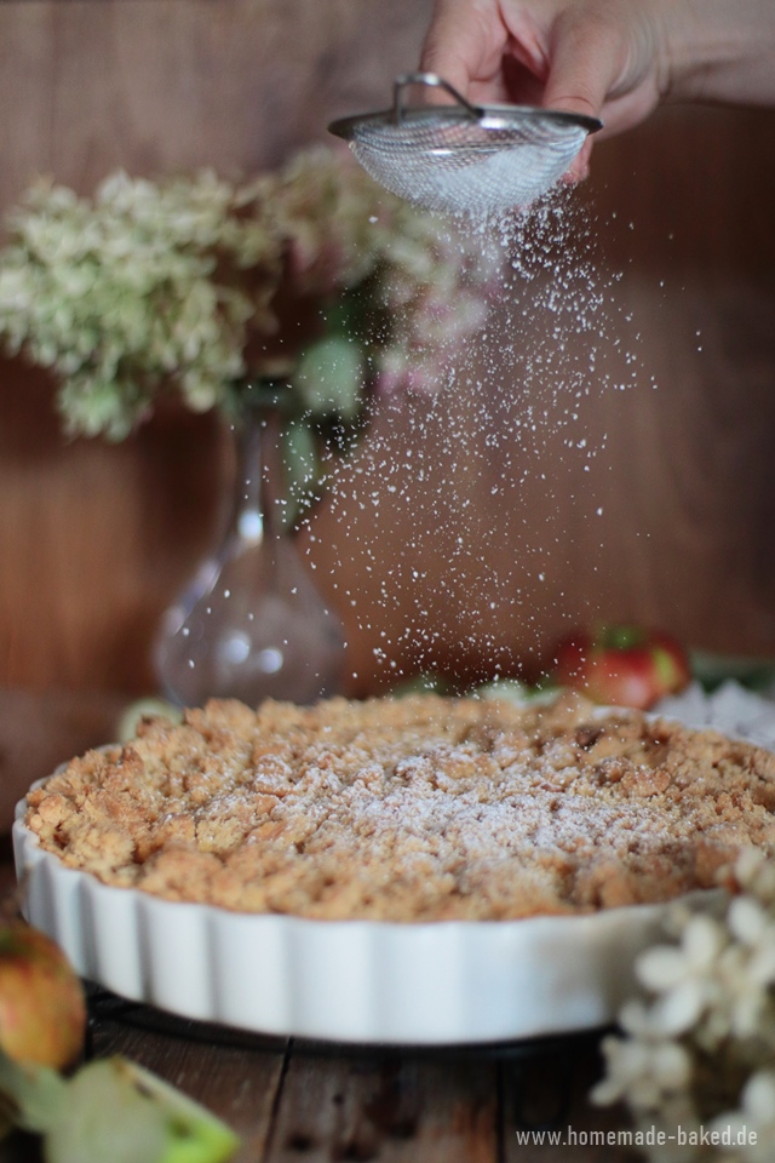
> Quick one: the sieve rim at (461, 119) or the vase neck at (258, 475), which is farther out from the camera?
The vase neck.
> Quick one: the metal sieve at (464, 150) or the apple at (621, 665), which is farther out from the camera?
The apple.
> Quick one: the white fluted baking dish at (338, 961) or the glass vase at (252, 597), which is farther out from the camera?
The glass vase.
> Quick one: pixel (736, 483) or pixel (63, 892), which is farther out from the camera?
Pixel (736, 483).
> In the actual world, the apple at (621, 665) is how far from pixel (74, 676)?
Around 11.2 inches.
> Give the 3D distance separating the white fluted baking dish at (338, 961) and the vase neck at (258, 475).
Around 12.8 inches.
